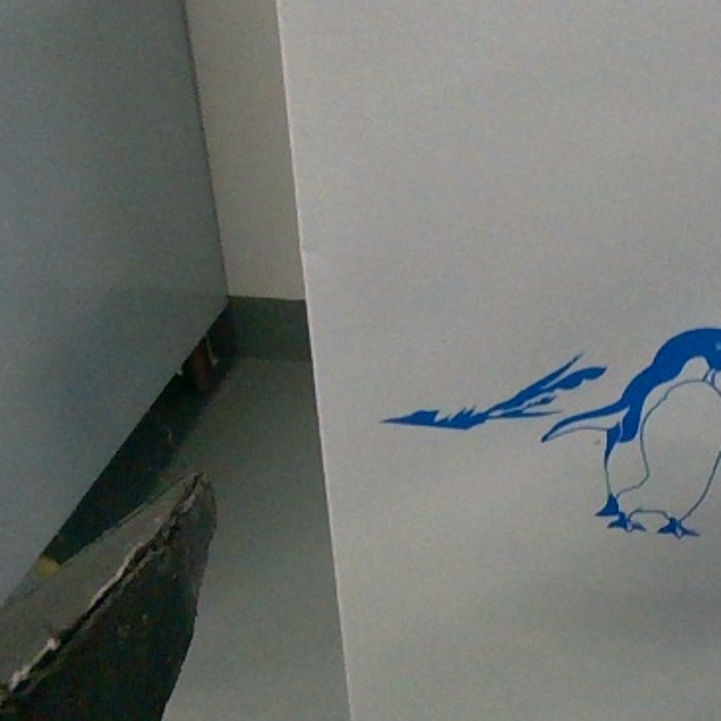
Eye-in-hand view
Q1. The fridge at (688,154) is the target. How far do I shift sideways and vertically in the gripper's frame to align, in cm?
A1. 8.5 to the right and 2.3 down

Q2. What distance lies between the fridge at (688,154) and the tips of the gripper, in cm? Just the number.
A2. 24.9

